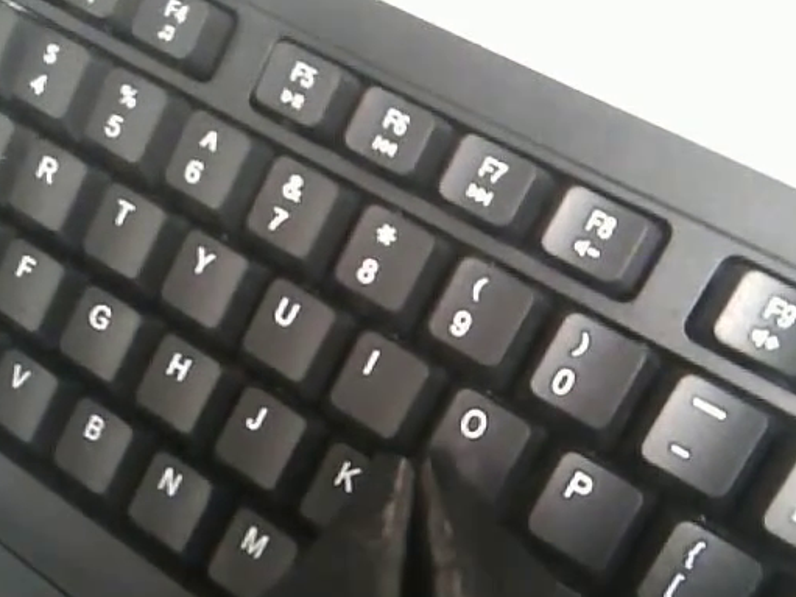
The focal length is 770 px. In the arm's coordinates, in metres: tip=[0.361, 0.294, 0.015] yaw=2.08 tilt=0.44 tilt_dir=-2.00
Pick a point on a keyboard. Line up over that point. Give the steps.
Keyboard: pixel (225, 262)
Going straight down, the gripper lands at: (427, 538)
Offset right in the picture ≈ -0.040 m
Offset up in the picture ≈ 0.046 m
Picture right, in the arm's axes = (cos(yaw), sin(yaw)) = (cos(2.08), sin(2.08)) = (-0.487, 0.873)
Picture up, in the arm's axes = (-sin(yaw), cos(yaw)) = (-0.873, -0.487)
Move = offset right × picture right + offset up × picture up = -0.040 × (-0.487, 0.873) + 0.046 × (-0.873, -0.487) = (-0.021, -0.057) m
Goal = tip + move = (0.361, 0.294) + (-0.021, -0.057) = (0.340, 0.237) m
Length of the move = √((-0.021)² + (-0.057)²) = 0.061 m
Lined up before moving (within 0.02 m)? 0.061 ≥ 0.02, so no
